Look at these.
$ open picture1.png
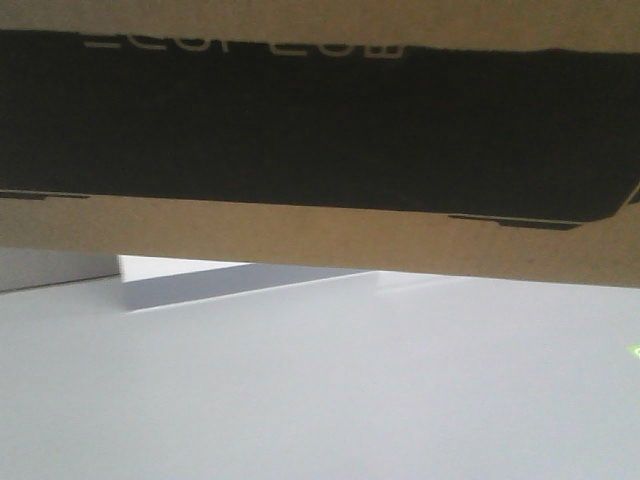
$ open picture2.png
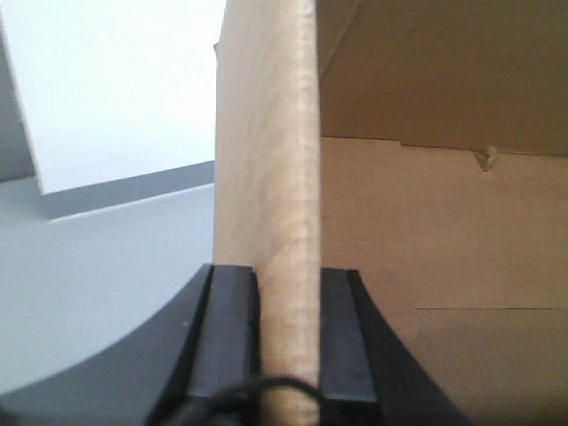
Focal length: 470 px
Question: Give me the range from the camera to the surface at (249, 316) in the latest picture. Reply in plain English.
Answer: Roughly 0.093 m from the viewpoint.

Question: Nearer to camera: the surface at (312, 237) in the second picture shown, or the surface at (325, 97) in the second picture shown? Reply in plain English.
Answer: The surface at (312, 237) in the second picture shown, it seems.

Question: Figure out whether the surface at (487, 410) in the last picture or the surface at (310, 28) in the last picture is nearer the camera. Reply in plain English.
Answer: the surface at (310, 28) in the last picture

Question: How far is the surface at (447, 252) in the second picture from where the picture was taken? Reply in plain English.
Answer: Its depth is about 0.377 m.

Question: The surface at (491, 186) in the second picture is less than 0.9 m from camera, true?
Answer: yep

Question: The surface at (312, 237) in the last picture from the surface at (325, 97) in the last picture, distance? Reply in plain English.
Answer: They're about 0.237 m apart.

